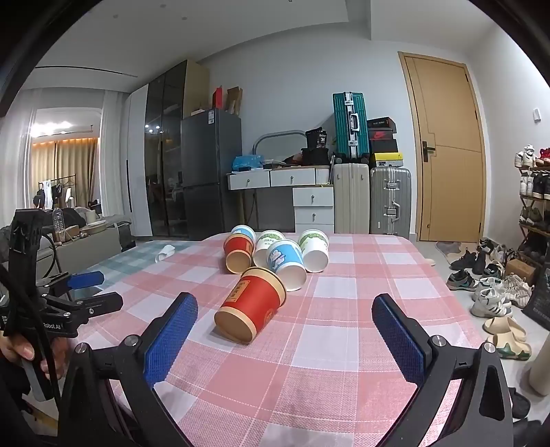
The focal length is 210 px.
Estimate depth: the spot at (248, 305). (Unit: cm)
~23.6 cm.
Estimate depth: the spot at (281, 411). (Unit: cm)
~14.7 cm.
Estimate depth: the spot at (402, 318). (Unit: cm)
~8.3 cm.
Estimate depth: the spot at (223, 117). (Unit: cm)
~215.4 cm.
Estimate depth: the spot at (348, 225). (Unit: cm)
~183.9 cm.
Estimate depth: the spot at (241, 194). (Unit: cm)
~268.9 cm.
